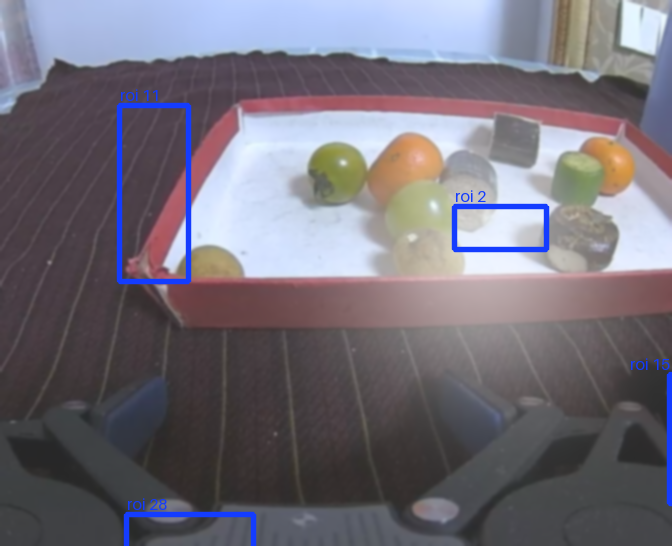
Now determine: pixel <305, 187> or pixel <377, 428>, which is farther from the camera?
pixel <305, 187>

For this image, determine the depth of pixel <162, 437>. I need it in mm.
140 millimeters

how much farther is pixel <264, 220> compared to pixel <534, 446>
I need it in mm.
167 millimeters

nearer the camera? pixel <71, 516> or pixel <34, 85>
pixel <71, 516>

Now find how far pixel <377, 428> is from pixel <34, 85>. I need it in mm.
789 millimeters

